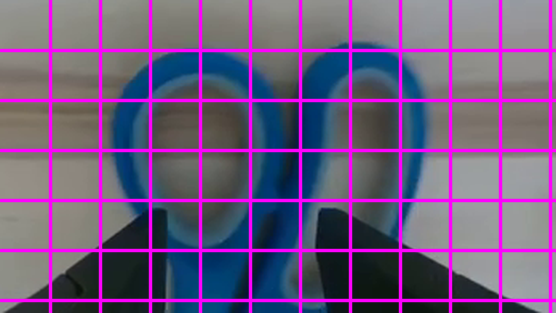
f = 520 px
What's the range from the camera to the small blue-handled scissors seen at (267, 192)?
Approximately 129 mm
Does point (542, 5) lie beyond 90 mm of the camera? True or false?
True
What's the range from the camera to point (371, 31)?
Approximately 131 mm
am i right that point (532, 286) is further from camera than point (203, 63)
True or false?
True
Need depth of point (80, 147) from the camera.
Approximately 121 mm
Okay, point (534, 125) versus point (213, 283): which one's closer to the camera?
Point (213, 283)
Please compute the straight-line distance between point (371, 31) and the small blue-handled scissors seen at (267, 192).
Approximately 47 mm
